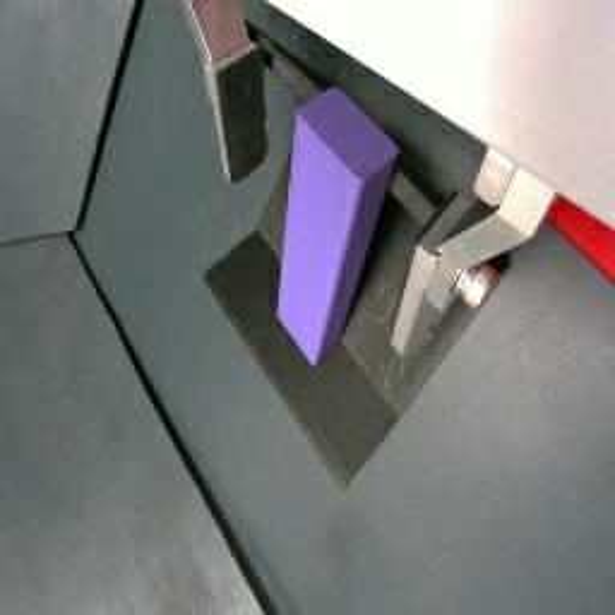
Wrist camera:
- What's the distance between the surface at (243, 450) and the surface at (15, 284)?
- about 10.0 inches
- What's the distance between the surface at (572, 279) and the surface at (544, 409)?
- about 1.7 inches
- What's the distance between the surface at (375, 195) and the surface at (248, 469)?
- about 7.5 inches
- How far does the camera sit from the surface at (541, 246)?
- about 6.3 inches
